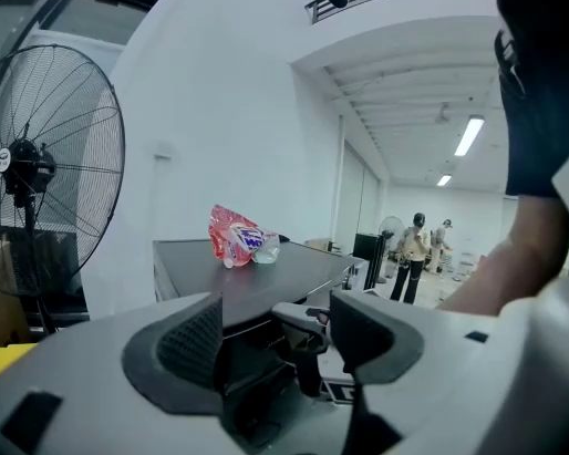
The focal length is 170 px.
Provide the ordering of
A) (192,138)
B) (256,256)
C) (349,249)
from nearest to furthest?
(256,256) → (192,138) → (349,249)

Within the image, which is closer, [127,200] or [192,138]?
[127,200]

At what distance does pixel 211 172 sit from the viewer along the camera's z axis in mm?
927

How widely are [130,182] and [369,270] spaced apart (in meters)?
2.91

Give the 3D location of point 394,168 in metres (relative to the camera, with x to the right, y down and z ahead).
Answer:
(3.114, -1.574, 4.035)

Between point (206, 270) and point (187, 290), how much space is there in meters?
0.11

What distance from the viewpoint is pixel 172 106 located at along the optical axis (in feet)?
2.13

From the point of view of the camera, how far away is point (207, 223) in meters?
0.97

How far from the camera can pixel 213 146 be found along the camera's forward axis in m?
0.89

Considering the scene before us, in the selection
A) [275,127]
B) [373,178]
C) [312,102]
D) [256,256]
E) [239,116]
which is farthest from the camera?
[373,178]

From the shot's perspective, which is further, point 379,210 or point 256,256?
point 379,210

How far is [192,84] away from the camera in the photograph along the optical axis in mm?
681

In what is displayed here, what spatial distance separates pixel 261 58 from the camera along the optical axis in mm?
956

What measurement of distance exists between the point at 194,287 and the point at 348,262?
1.670 feet

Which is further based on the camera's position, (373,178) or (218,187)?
(373,178)

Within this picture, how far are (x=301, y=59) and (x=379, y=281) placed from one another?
12.220 ft

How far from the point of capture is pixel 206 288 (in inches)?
12.03

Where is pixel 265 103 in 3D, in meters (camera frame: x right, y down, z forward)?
(-0.148, -0.978, 1.099)

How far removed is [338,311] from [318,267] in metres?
0.44

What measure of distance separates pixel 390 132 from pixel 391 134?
0.09 meters

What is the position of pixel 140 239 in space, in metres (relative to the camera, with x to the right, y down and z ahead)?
(-0.734, 0.081, 0.691)

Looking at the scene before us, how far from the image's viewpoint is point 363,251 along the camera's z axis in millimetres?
2516

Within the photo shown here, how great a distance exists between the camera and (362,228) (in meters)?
3.78
